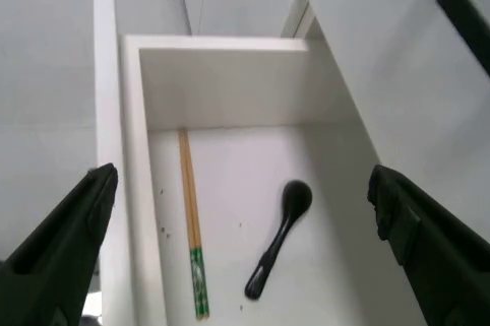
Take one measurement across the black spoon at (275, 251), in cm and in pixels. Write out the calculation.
Physical size ≈ 14.7 cm
Endpoints: (256, 299), (303, 182)
Size in pixels = √((303 - 256)² + (299 - 182)²) = 126 px
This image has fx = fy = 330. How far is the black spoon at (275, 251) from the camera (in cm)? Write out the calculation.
Depth = focal length × physical size / size in pixels = 330 × 14.7 / 126 = 38.5 cm
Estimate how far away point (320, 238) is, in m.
0.390
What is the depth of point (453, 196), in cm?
18.7
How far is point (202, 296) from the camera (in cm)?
35.5
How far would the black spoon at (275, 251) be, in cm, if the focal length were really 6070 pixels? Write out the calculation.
Depth = focal length × physical size / size in pixels = 6070 × 14.7 / 126 = 708.2 cm
